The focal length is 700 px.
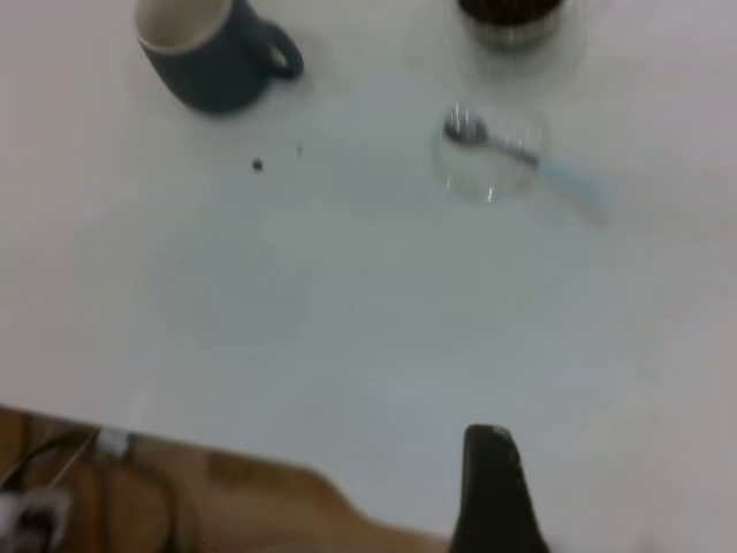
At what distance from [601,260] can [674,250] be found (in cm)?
4.7

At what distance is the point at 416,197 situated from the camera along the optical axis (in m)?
0.527

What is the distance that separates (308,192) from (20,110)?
11.33 inches

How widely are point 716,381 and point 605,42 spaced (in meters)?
0.260

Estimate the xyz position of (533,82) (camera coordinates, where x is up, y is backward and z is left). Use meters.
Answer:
(0.152, -0.533, -0.129)

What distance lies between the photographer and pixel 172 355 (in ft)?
1.738

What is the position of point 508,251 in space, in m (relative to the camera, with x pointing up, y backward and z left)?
(0.022, -0.500, -0.104)

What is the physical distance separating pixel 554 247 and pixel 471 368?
104 mm

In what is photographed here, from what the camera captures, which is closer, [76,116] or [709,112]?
[709,112]

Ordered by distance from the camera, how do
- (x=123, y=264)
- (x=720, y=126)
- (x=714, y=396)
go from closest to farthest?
(x=714, y=396) < (x=720, y=126) < (x=123, y=264)

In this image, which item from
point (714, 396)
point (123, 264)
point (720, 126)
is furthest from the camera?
point (123, 264)

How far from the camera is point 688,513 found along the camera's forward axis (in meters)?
0.430

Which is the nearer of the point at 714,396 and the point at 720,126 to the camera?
the point at 714,396

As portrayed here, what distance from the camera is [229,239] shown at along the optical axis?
0.549 metres

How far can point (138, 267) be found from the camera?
1.831 ft

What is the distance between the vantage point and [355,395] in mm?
492

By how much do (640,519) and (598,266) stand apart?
16.4 cm

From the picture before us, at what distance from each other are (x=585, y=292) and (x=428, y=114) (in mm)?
181

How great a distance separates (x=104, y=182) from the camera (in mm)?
589

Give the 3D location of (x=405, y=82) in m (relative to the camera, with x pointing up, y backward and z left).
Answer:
(0.159, -0.556, -0.034)

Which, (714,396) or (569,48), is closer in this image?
(714,396)

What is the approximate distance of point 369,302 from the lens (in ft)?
1.676

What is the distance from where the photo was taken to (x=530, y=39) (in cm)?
48.8
